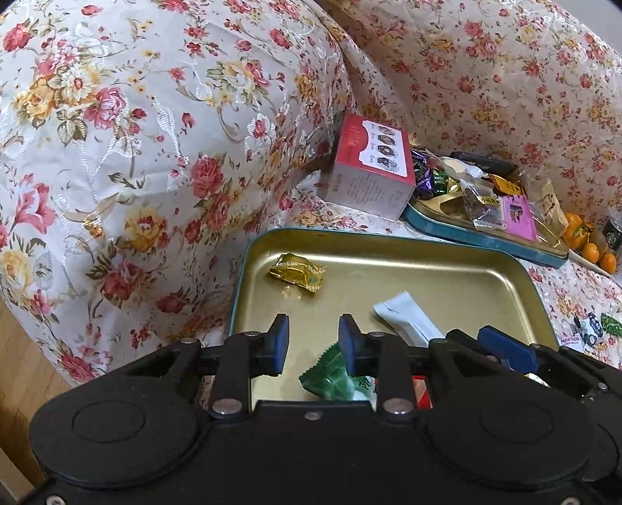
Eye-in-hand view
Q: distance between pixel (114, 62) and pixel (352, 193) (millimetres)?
287 mm

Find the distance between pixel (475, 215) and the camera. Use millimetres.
324 mm

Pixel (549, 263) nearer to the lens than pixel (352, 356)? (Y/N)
N

